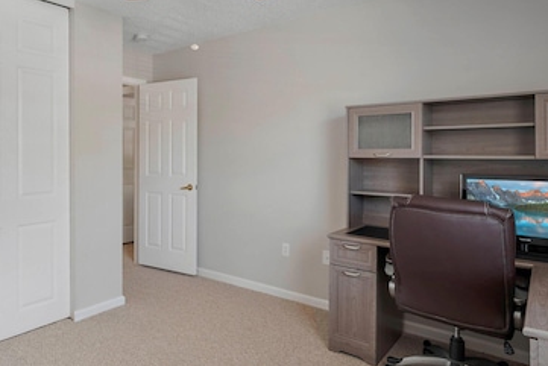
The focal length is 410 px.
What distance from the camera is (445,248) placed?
2.17 meters

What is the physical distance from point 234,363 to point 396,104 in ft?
6.35

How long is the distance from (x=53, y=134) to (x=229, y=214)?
1.87 m

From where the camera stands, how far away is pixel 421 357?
2560 mm

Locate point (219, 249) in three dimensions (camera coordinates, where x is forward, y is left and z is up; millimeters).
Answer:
(4136, 588, -673)

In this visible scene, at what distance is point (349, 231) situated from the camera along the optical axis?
2.95 meters

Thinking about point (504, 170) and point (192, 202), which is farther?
point (192, 202)

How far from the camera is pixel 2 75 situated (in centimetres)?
239

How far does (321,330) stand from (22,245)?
2.23 m

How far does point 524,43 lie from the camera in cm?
284

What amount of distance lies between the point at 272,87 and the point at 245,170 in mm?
818

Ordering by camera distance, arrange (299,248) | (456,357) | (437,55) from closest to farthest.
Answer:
(456,357) < (437,55) < (299,248)

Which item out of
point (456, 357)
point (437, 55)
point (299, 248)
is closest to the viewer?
point (456, 357)

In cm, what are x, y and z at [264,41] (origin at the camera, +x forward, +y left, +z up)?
(377, 12, 130)

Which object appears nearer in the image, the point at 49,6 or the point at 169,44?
the point at 49,6

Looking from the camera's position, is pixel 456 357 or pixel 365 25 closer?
pixel 456 357

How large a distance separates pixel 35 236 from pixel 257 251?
6.49 ft

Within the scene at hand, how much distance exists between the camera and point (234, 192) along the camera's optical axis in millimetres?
4021

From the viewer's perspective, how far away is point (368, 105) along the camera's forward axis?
2.94 metres

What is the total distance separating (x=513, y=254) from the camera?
2097 millimetres

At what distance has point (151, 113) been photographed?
14.2ft

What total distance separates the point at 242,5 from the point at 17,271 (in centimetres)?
258

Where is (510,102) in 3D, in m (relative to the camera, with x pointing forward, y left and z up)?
(2.81, -1.38, 0.50)
